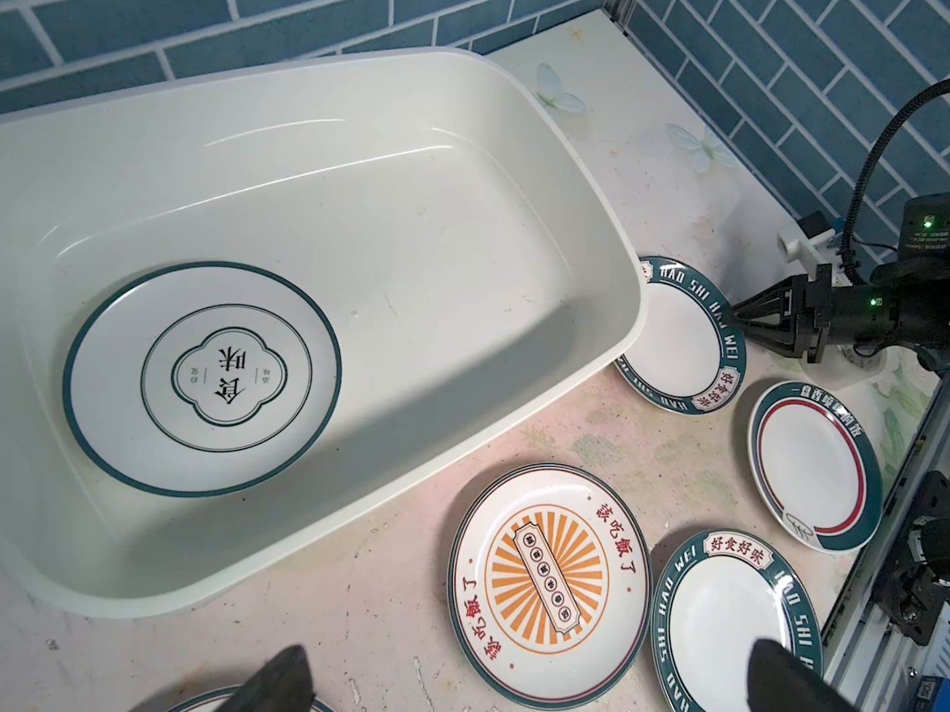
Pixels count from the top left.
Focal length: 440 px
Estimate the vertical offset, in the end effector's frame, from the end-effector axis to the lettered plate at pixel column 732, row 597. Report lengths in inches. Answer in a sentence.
The TCP, moving up or down in the end effector's frame to center on the lettered plate at pixel column 732, row 597, needs to go 10.2 inches down.

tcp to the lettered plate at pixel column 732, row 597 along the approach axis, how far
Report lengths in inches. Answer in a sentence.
Along the gripper's pointing direction, the lettered plate at pixel column 732, row 597 lies ahead of the fingertips by 9.5 inches.

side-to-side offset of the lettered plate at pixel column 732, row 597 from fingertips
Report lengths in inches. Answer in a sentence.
In the left-right direction, the lettered plate at pixel column 732, row 597 is displaced from the claw by 7.9 inches to the right.

